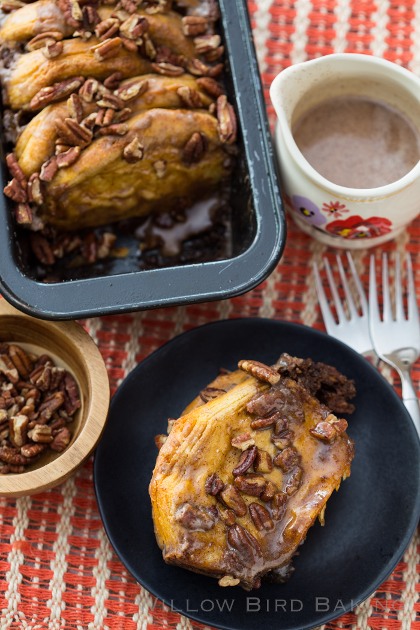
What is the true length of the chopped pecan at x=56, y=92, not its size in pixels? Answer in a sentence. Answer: At its longest, the chopped pecan at x=56, y=92 measures roughly 1.0 in.
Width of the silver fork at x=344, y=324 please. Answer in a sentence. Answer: The width of the silver fork at x=344, y=324 is 0.9 in.
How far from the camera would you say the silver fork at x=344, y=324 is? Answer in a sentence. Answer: From the look of it, the silver fork at x=344, y=324 is 16.8 in from the camera.
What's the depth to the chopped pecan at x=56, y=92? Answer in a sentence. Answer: The distance from the camera to the chopped pecan at x=56, y=92 is 14.8 in.
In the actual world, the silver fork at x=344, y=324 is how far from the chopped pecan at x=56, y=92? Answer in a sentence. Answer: The distance separating the silver fork at x=344, y=324 and the chopped pecan at x=56, y=92 is roughly 7.1 in.
